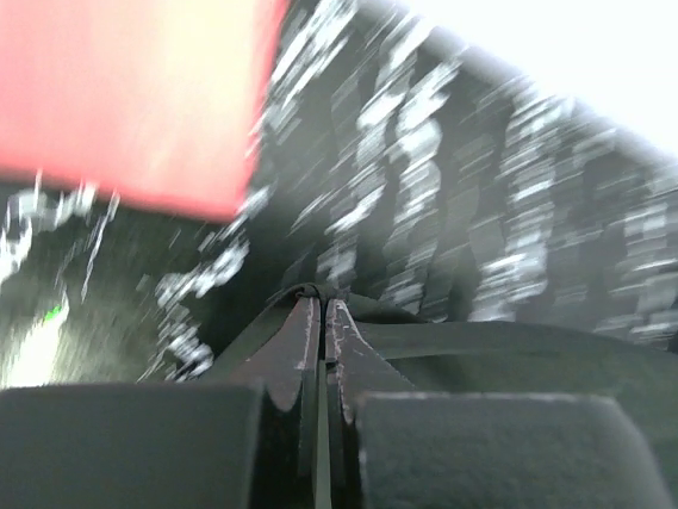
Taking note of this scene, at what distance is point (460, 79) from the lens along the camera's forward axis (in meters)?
0.45

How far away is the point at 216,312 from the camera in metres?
0.34

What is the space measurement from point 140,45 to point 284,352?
0.30 m

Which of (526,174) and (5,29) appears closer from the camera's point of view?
(5,29)

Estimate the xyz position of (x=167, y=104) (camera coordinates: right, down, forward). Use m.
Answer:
(-0.120, -0.105, 0.321)

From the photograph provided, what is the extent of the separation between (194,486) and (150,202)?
319mm

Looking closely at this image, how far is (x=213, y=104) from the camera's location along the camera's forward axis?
33.4 cm

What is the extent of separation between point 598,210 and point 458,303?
0.718ft

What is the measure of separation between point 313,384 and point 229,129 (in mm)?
290

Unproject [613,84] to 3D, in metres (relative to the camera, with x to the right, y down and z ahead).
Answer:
(0.266, -0.166, 0.450)

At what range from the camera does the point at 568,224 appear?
49.6 cm

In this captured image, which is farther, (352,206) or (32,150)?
(352,206)

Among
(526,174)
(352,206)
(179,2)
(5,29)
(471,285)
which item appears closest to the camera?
(5,29)

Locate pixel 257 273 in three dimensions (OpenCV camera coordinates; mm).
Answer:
(-63, 15, 358)

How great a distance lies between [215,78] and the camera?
33.4cm

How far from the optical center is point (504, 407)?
0.03 m

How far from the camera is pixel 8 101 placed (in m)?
0.28

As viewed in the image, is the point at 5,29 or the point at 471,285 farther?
the point at 471,285

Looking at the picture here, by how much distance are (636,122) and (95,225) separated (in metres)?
0.54

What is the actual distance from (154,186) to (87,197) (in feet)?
0.15

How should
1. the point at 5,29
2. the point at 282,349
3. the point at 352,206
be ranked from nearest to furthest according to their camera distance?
1. the point at 282,349
2. the point at 5,29
3. the point at 352,206

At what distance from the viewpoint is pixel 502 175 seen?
46.4cm

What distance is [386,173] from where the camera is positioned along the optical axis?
0.41m
